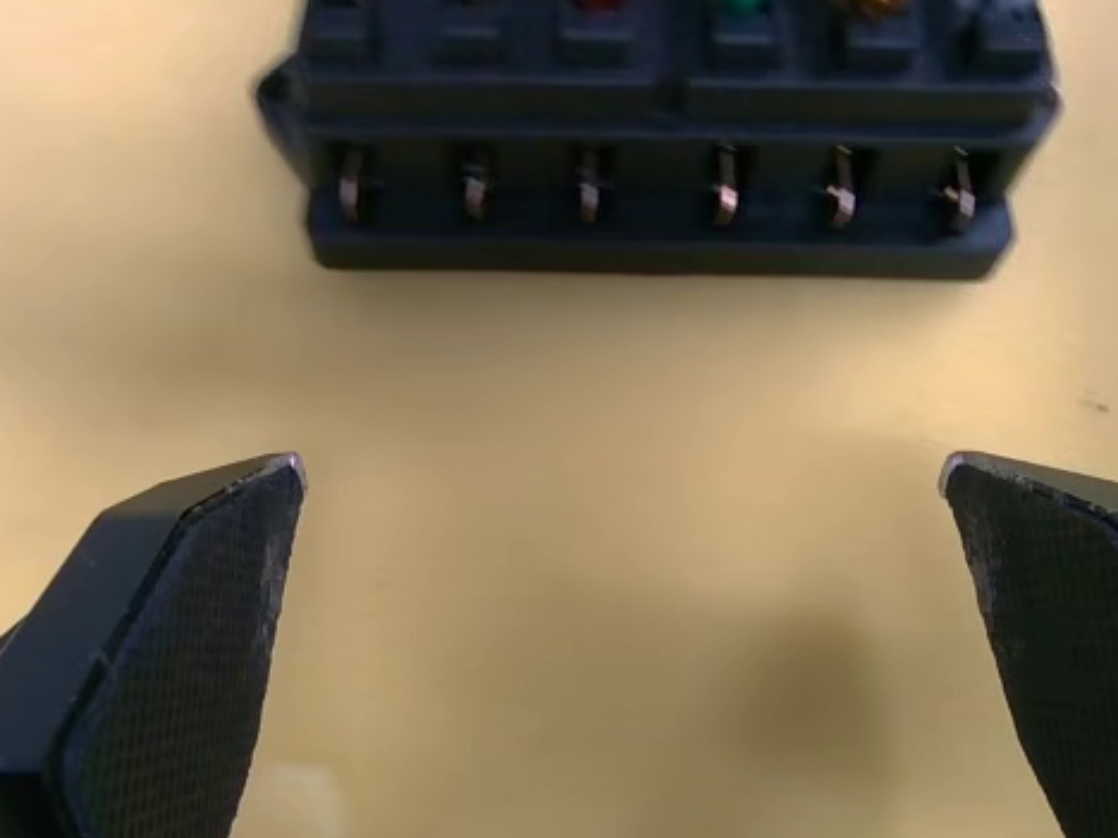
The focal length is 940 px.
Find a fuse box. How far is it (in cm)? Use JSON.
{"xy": [732, 72], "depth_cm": 10.7}
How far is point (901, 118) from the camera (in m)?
0.110
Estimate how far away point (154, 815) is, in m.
0.064
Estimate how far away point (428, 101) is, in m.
0.110
